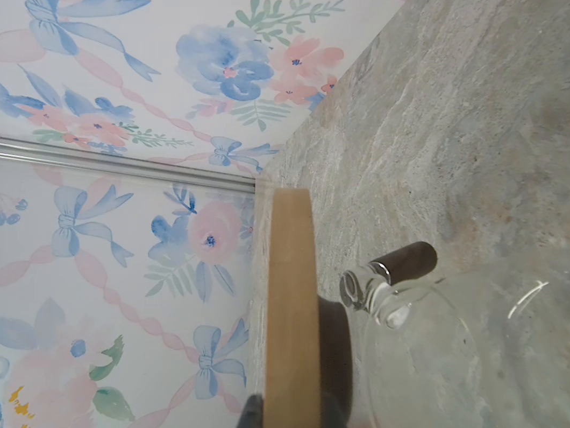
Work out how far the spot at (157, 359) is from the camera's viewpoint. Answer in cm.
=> 77.3 cm
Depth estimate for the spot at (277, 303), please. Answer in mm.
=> 84 mm
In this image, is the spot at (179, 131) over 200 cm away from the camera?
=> no
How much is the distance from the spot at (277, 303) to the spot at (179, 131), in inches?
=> 26.3 in
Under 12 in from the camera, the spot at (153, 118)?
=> no
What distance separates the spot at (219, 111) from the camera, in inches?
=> 24.3 in
